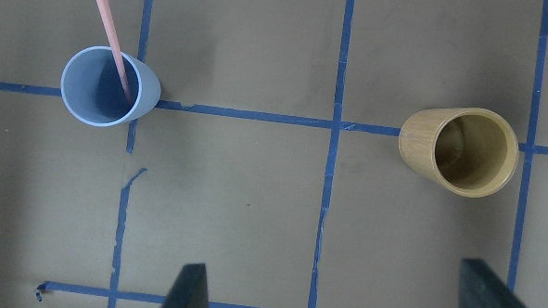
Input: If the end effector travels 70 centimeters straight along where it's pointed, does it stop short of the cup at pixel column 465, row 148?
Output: no
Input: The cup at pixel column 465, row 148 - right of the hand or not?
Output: yes
